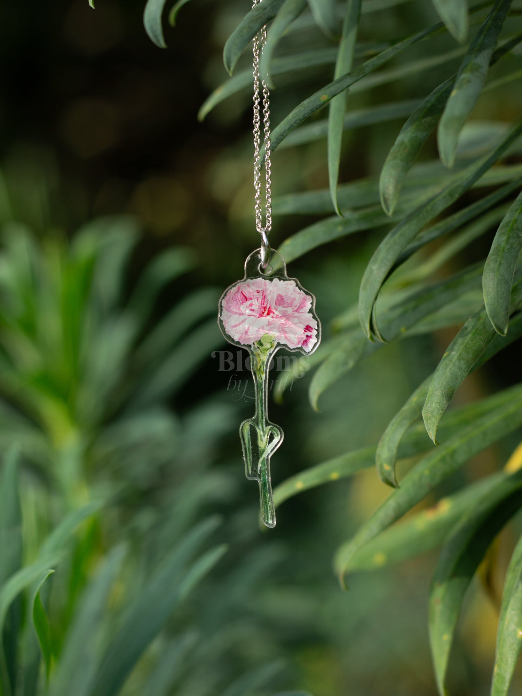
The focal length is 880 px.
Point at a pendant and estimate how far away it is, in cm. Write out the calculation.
Pixel: (263, 334)
Endpoints: (263, 522), (270, 250)
Size in pixels = sqrt((270 - 263)**2 + (522 - 250)**2) = 272 px
Real size ~ 4.4 cm
Distance = focal length * real size / size in pixels = 880 * 4.4 / 272 = 14.2 cm
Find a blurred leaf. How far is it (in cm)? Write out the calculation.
Pixel: (421, 529)
Endpoints: (346, 570), (504, 476)
Size in pixels = sqrt((504 - 346)**2 + (570 - 476)**2) = 184 px
Real size ~ 3.6 cm
Distance = focal length * real size / size in pixels = 880 * 3.6 / 184 = 17.2 cm
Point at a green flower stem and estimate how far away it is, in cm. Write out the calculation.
Pixel: (261, 428)
Endpoints: (260, 339), (267, 526)
Size in pixels = sqrt((267 - 260)**2 + (526 - 339)**2) = 187 px
Real size ~ 3.1 cm
Distance = focal length * real size / size in pixels = 880 * 3.1 / 187 = 14.6 cm
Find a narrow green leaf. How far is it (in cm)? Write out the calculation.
Pixel: (341, 85)
Endpoints: (270, 139), (440, 23)
Size in pixels = sqrt((440 - 270)**2 + (139 - 23)**2) = 206 px
Real size ~ 2.9 cm
Distance = focal length * real size / size in pixels = 880 * 2.9 / 206 = 12.4 cm
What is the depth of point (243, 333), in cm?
14.2
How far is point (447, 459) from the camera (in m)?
0.141
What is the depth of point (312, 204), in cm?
15.8
